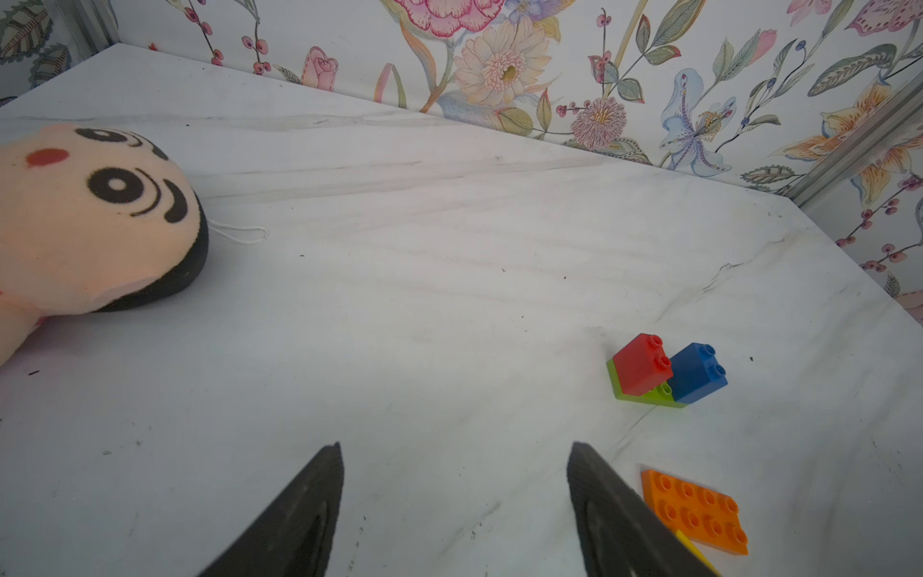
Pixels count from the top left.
### If the gripper moves 50 mm in the direction it points, is it still short of the orange brick at (x=693, y=509), or not?
yes

### Am I to the right of the lime green brick at (x=661, y=395), meaning I should slide left?
no

### is the orange brick at (x=693, y=509) more right than the gripper fingers
yes

### side-to-side offset of the blue brick at (x=697, y=379) from fingertips
No need to be exact. Reply in plain English.
For the fingers to line up with the blue brick at (x=697, y=379), the hand should shift 185 mm right.

